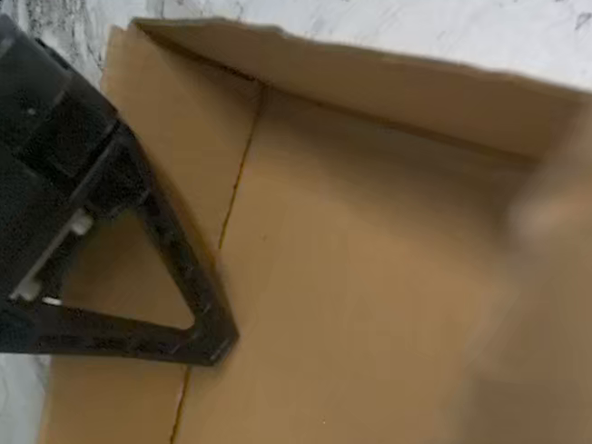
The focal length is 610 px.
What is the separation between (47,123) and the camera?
141mm

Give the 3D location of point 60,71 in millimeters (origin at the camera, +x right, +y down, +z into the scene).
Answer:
(-49, -28, 136)

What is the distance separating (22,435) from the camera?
12.45 inches

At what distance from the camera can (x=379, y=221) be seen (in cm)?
16.1

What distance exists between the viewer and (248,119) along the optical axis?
0.655 ft

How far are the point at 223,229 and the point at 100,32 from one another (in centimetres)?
14.8

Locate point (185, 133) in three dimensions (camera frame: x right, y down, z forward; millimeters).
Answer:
(-32, -23, 190)

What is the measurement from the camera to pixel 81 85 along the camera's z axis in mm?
146

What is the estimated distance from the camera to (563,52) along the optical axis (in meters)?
0.140

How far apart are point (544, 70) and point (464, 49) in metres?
0.023

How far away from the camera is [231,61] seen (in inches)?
7.02

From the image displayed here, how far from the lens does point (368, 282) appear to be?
161 millimetres

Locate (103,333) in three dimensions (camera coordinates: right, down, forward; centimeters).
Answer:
(-5.3, 3.0, 16.9)

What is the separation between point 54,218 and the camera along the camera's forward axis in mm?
144
